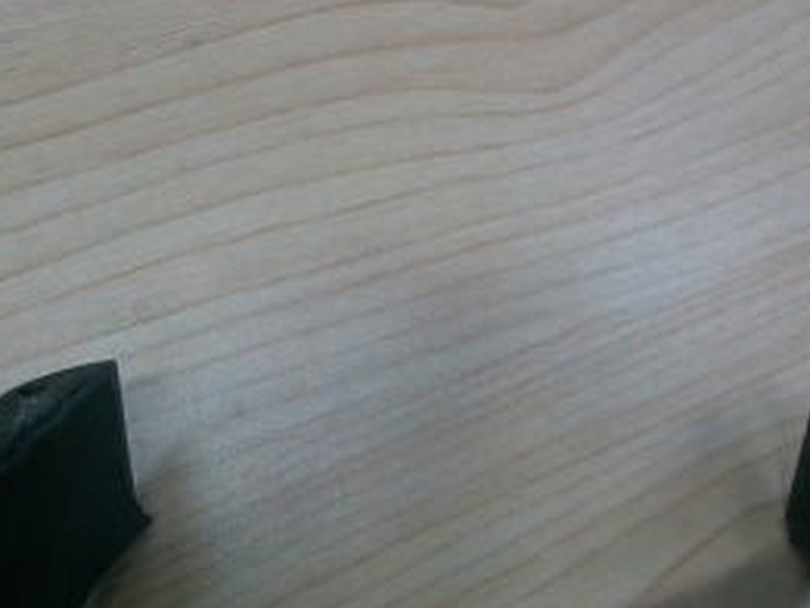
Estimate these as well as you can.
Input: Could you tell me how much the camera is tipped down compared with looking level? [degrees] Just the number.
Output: 60
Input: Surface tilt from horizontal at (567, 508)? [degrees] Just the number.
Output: 0
